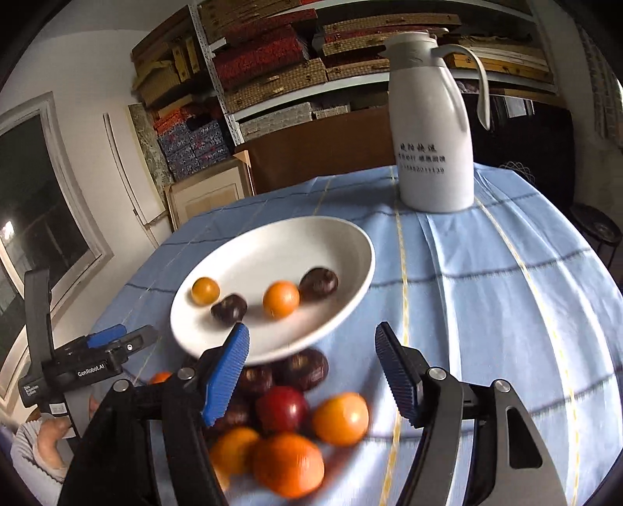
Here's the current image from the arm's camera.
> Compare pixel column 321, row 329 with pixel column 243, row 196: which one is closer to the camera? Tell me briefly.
Looks like pixel column 321, row 329.
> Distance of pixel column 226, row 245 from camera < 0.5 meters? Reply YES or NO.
YES
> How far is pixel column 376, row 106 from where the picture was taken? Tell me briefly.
The depth is 0.959 meters.
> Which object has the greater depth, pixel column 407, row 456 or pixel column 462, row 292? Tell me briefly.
Pixel column 462, row 292 is further away.
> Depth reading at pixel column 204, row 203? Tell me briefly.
The depth is 1.271 meters.
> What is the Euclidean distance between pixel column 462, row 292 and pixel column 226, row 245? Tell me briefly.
I get 0.335 meters.
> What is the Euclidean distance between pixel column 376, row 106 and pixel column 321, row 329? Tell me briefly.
I get 1.180 meters.
